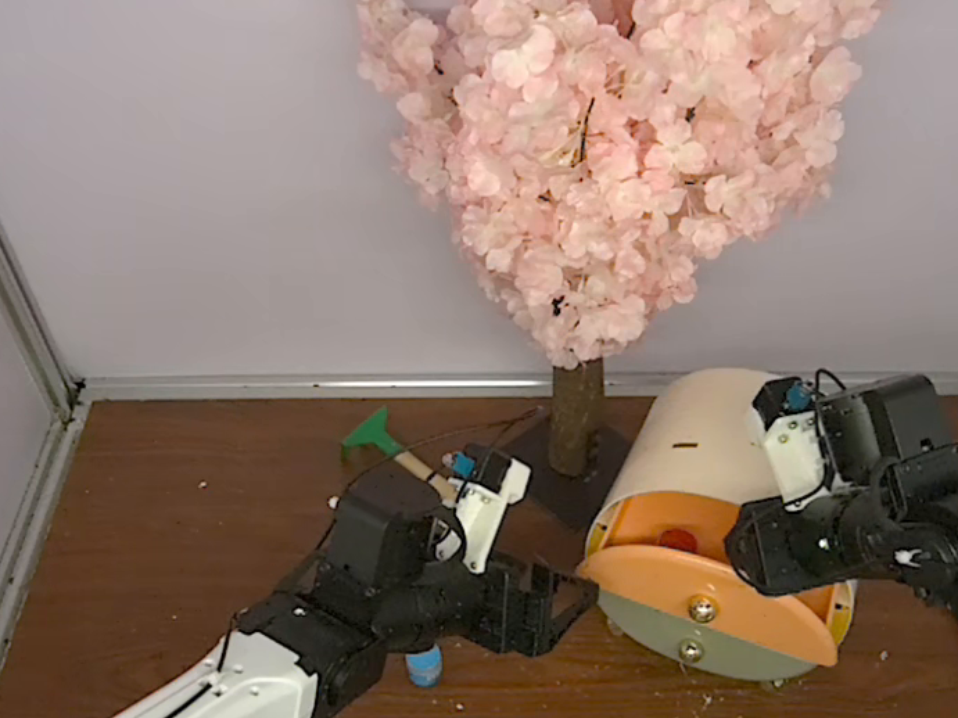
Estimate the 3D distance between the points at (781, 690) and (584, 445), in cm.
32.2
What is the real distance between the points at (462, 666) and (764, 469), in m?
0.396
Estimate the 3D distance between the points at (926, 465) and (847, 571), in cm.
10.0
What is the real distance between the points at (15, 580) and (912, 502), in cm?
92.5
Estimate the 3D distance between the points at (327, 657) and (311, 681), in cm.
2.1
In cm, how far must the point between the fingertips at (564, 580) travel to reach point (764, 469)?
19.1
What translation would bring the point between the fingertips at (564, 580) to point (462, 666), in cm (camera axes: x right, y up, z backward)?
-8.6, -10.1, -16.5
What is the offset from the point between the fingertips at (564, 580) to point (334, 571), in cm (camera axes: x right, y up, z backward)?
-16.4, 2.2, 15.4
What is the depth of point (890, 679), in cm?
97.8
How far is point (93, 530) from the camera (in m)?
1.102
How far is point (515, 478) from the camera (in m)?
0.749
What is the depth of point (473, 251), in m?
0.722
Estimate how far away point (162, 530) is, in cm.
110.2
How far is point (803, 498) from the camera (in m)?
0.672
